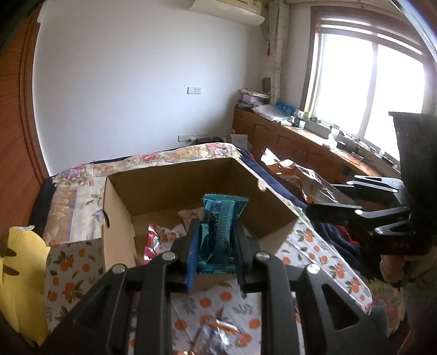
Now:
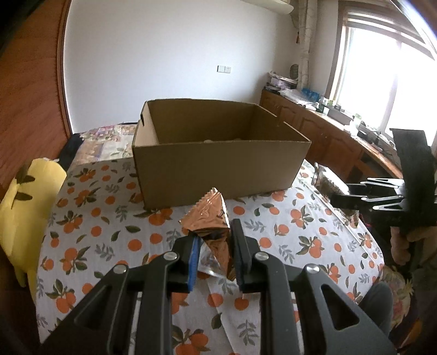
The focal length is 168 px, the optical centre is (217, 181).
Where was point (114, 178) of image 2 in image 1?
[93, 268]
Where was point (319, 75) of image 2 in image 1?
[293, 87]
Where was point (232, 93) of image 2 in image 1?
[203, 114]
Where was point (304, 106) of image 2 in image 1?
[280, 122]
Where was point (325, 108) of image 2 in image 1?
[301, 122]
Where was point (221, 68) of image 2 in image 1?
[191, 89]
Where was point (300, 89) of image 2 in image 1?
[273, 104]
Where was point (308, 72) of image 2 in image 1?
[280, 85]
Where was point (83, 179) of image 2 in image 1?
[64, 267]
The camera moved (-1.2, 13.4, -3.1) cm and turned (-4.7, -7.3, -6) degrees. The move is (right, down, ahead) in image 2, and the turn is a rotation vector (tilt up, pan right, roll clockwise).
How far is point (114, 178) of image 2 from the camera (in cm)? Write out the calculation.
Same point in image 1: (93, 268)
Lens distortion: too large to triangulate
Depth by eye ≈ 30.8 cm
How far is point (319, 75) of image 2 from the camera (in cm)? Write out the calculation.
Same point in image 1: (293, 87)
Lens distortion: too large to triangulate
Depth by eye ≈ 143.0 cm
